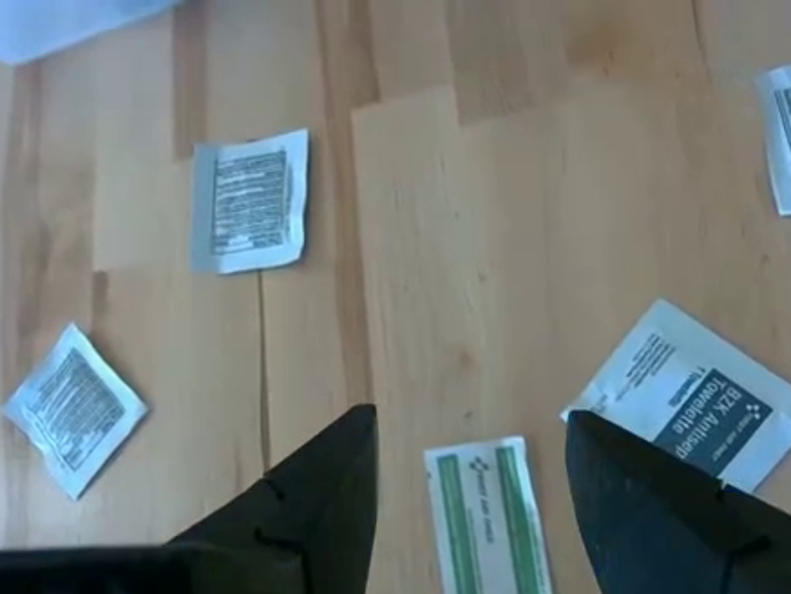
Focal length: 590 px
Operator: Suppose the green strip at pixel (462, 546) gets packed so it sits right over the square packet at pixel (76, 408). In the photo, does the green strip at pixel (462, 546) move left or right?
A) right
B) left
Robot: B)
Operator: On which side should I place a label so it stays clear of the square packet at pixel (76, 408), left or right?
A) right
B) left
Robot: A)
